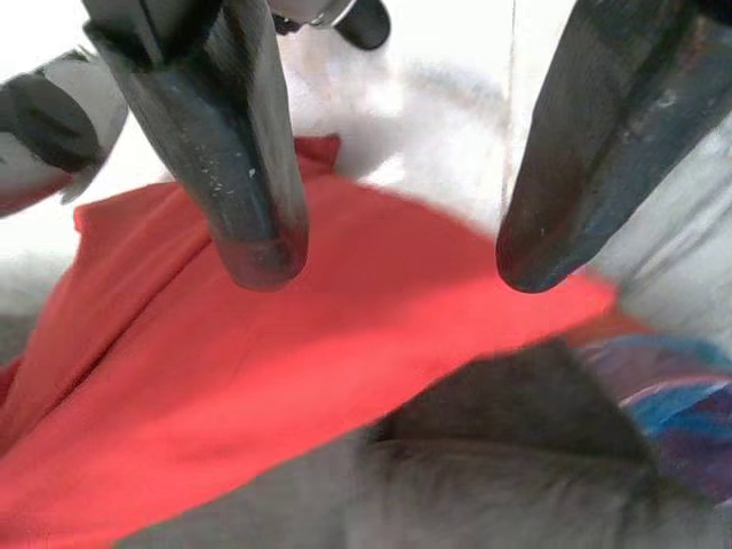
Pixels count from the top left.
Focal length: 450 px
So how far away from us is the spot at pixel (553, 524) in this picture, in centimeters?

27.6 cm

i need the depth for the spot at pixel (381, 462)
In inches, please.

13.5 in

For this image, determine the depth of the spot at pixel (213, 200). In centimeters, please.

6.5 cm

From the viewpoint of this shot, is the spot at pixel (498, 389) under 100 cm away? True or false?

true

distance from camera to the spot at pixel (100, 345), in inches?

8.0 in

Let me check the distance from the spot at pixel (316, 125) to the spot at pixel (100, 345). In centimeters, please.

53.7 cm

